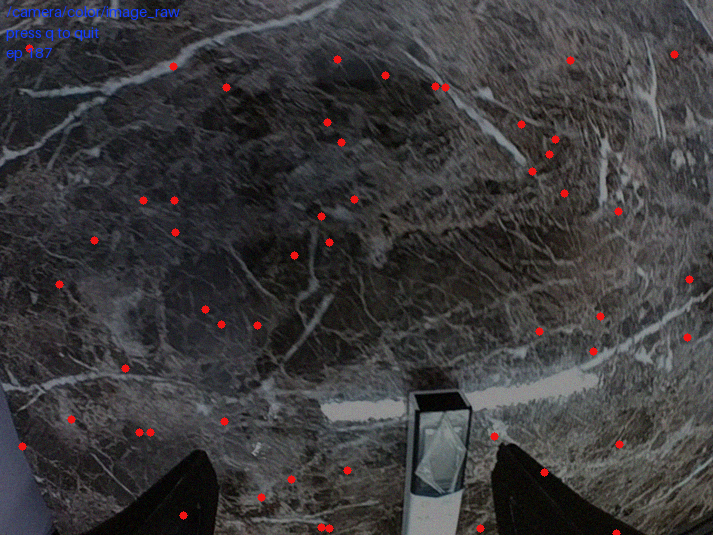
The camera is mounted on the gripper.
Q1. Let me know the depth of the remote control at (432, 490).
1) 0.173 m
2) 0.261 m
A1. 1

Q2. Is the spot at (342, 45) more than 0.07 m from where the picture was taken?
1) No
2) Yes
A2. 2

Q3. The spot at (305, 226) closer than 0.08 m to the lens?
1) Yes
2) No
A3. 2

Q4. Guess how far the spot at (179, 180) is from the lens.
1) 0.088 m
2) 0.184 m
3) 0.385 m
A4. 2

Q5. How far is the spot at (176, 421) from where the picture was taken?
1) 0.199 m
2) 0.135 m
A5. 1

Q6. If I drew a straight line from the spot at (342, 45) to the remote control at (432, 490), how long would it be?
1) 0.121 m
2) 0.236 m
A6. 2

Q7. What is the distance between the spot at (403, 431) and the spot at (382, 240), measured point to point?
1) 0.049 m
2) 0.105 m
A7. 2

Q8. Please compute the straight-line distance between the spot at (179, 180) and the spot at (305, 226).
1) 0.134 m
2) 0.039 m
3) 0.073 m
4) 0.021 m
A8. 3

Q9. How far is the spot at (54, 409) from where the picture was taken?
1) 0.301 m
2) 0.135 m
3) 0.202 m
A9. 3

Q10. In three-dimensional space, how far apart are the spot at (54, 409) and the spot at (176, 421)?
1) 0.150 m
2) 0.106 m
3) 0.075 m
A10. 2

